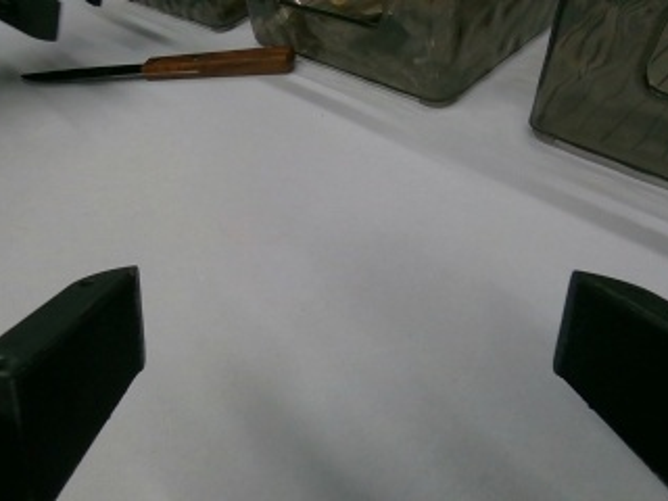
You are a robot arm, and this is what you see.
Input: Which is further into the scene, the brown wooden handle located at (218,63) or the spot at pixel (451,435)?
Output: The brown wooden handle located at (218,63)
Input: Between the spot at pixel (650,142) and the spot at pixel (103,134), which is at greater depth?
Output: The spot at pixel (103,134)
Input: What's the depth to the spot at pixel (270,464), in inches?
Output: About 4.9 in
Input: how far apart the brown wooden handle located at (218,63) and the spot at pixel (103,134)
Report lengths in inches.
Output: About 3.0 in
